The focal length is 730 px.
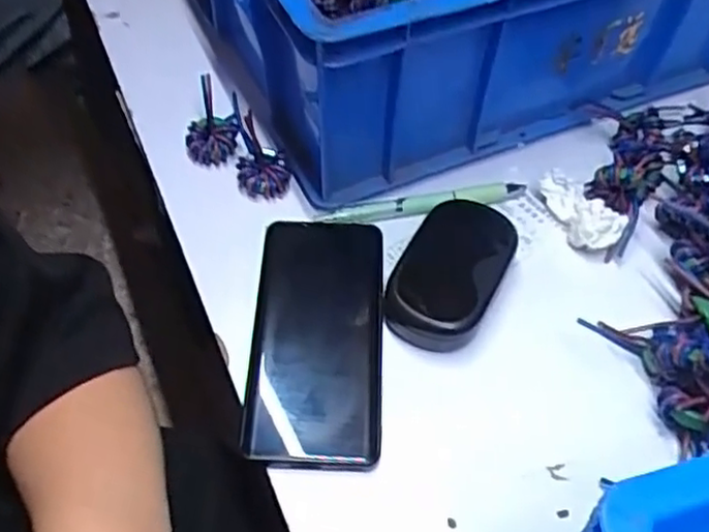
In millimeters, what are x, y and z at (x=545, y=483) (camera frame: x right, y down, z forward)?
(102, 116, 390)

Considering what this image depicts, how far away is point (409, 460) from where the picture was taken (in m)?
0.396

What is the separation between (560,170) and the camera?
1.631 feet

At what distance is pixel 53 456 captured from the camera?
0.299 meters

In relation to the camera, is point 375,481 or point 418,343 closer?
point 375,481

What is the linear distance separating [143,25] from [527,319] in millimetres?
393

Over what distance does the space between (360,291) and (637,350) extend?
172mm

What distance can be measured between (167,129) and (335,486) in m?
0.282

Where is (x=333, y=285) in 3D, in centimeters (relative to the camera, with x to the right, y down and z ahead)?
(-1.3, 1.2, 46.0)

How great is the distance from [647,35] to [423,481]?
348 millimetres

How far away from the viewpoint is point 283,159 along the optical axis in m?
0.498

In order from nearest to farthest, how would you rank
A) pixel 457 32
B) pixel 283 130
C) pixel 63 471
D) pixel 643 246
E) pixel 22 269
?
pixel 63 471
pixel 22 269
pixel 457 32
pixel 643 246
pixel 283 130

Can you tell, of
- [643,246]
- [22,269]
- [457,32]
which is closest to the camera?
[22,269]

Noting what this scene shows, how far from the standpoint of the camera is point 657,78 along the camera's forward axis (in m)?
0.561

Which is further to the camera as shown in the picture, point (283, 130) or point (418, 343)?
point (283, 130)

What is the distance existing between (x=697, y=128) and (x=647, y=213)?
2.94 inches

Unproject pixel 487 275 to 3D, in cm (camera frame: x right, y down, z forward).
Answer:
(7.9, 0.6, 43.2)

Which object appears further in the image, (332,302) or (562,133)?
(562,133)

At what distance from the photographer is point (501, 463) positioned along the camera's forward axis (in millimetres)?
393

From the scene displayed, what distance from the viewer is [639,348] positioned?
1.435ft

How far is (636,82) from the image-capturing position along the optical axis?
21.70 inches

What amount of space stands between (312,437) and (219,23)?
0.341 meters

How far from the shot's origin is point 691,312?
17.20 inches
